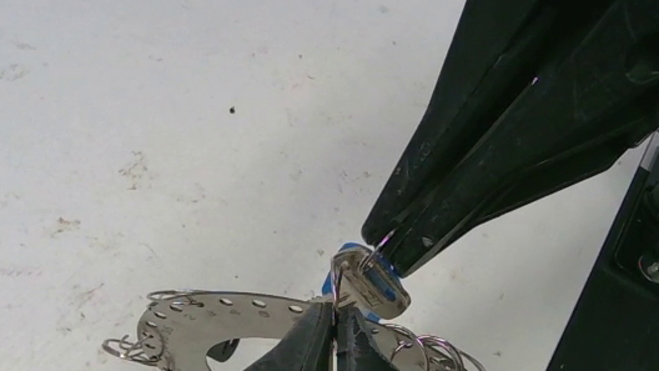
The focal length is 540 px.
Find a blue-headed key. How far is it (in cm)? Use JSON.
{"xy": [368, 289], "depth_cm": 15.2}
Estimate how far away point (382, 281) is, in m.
0.15
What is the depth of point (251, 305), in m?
0.18
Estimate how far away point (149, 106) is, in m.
0.46
